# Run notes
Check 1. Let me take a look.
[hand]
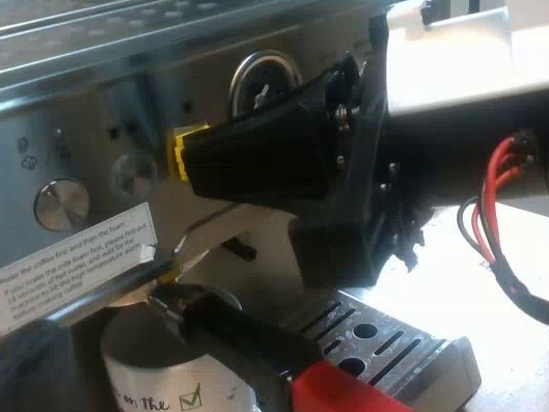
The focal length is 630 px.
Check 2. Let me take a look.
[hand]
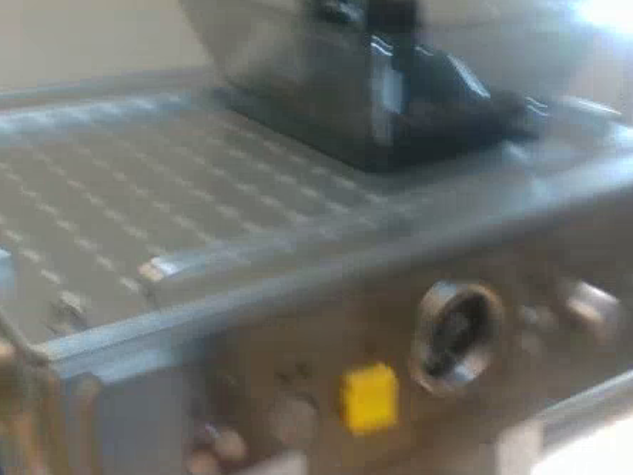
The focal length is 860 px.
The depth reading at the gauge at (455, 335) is 32 cm.
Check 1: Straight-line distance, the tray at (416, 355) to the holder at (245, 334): 22 cm.
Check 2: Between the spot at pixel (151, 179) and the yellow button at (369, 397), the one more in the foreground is the yellow button at (369, 397).
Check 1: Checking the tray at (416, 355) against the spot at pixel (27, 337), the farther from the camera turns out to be the tray at (416, 355).
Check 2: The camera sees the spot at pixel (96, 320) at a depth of 24 cm.
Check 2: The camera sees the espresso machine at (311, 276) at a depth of 27 cm.
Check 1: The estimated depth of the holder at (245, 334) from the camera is 27 cm.
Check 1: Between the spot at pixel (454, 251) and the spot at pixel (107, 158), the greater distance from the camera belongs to the spot at pixel (454, 251).
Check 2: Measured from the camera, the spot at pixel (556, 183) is 34 cm away.
